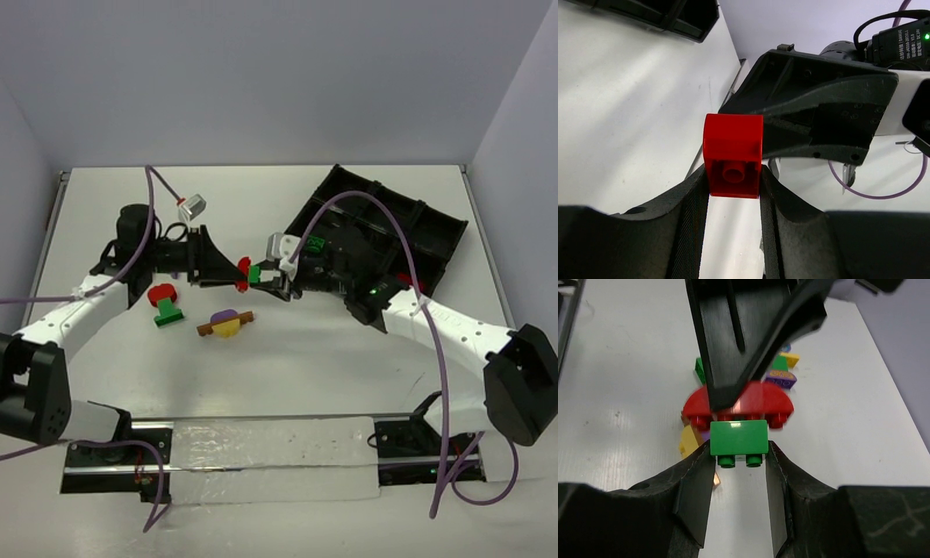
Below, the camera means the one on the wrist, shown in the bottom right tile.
> depth check: point <840, 389> beyond point <705, 480>?
yes
> depth check: point <853, 359> beyond the green brick at pixel <739, 437>?
yes
> depth check: point <617, 431> beyond point <741, 456>?
yes
> depth check: point <606, 414> beyond point <896, 442>?
no
